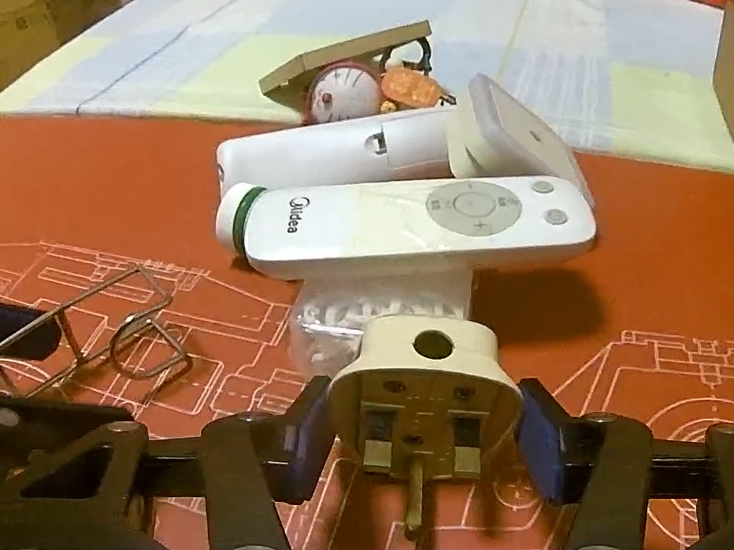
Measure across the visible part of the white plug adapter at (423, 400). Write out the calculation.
Physical size ~ 4.4 cm
Edge pixels: (358, 466), (492, 331)
Apparent size = sqrt((492 - 358)**2 + (466 - 331)**2) = 190 px
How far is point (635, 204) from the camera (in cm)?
27.3
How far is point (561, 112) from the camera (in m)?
0.342
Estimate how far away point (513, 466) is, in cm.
16.9
